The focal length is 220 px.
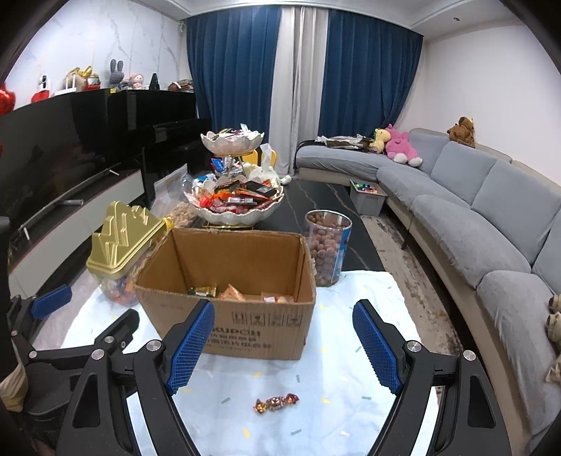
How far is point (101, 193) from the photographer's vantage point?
3.339 ft

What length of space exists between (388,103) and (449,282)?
2.34 m

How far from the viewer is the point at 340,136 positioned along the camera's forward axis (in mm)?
2394

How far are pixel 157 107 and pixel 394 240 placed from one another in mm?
2439

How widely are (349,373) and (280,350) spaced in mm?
122

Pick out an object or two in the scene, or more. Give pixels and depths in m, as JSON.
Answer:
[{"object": "cardboard box", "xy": [228, 291], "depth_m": 0.374}, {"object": "brown twist-wrapped candy", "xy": [277, 402], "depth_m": 0.236}]

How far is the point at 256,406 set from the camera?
0.23 m

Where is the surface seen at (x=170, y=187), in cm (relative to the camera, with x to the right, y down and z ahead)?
(-34.5, -16.4, 58.1)

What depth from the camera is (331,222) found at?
0.47 m

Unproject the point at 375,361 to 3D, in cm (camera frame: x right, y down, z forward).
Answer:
(4.3, 5.6, 8.3)

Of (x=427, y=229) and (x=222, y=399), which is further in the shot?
(x=427, y=229)

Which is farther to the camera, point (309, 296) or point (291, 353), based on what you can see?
point (291, 353)

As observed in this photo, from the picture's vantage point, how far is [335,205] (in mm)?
851

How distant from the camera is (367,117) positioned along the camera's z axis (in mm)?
2232

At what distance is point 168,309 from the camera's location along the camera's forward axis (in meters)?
0.24

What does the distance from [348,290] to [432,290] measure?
0.90m

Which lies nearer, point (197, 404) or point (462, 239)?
point (197, 404)

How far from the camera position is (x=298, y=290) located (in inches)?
14.69
